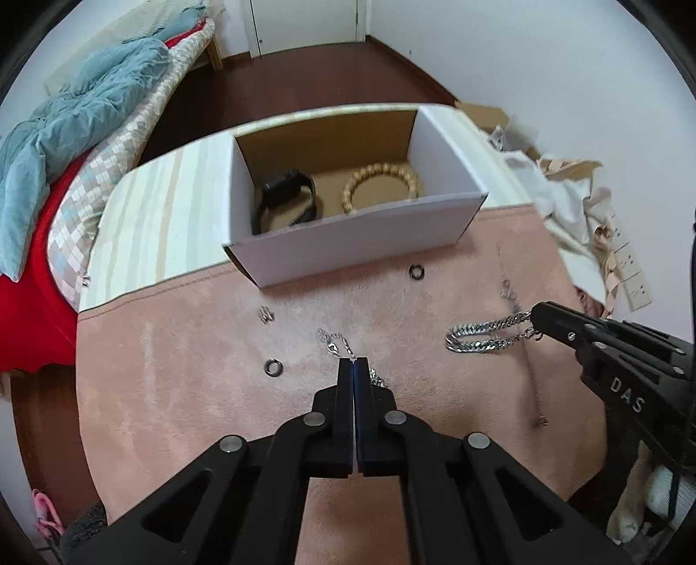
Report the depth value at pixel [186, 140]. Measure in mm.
936 mm.
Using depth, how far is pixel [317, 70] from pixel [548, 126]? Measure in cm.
133.5 cm.
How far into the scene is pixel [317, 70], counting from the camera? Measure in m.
1.186 m.
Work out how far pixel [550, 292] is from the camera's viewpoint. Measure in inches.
8.4 in.
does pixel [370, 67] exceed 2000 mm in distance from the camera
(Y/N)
N.
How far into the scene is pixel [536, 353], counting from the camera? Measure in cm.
19.4 cm.
